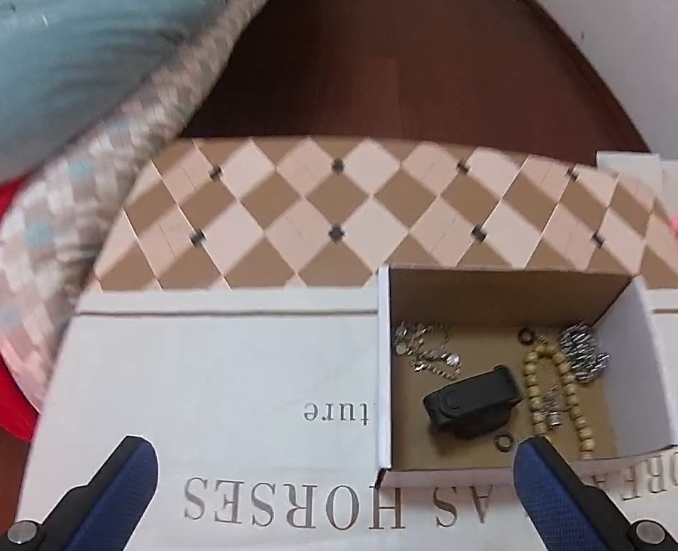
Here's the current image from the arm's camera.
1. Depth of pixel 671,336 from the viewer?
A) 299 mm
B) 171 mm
A)
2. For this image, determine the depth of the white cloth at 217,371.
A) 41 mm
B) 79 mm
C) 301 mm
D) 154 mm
C)
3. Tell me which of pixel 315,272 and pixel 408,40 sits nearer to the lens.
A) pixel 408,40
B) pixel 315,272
B)
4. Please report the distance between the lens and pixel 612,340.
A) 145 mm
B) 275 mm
B)
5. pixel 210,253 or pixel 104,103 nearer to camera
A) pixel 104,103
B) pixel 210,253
B)
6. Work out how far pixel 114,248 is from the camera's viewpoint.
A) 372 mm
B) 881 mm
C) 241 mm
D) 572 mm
A)
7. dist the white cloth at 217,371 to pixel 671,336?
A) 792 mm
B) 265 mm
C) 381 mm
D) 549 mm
C)
